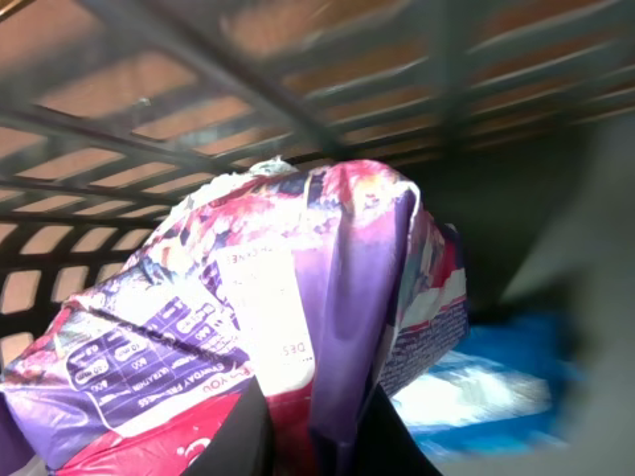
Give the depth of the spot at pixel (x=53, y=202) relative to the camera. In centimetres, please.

13.6 centimetres

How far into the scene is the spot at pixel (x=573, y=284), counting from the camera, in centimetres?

18.4 centimetres

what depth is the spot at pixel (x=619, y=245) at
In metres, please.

0.179 metres

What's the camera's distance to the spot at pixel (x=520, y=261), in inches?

7.4 inches

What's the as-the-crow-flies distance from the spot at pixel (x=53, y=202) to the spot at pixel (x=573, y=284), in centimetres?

20.2 centimetres

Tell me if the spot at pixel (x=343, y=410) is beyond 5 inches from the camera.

no

